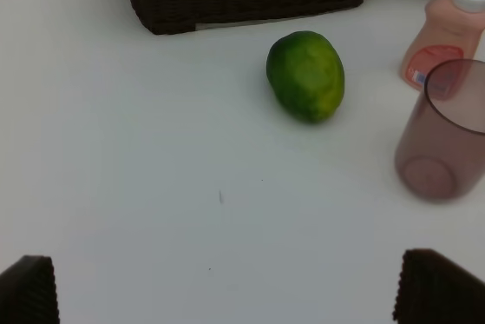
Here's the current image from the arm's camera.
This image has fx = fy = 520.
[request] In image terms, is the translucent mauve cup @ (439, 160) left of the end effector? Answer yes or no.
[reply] no
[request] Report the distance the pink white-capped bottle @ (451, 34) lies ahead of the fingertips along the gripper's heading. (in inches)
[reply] about 12.8 inches
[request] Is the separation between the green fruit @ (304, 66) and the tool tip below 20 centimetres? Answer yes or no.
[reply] no
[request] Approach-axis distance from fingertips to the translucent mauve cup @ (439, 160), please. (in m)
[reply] about 0.245 metres
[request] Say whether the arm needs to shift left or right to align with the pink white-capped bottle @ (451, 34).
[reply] right
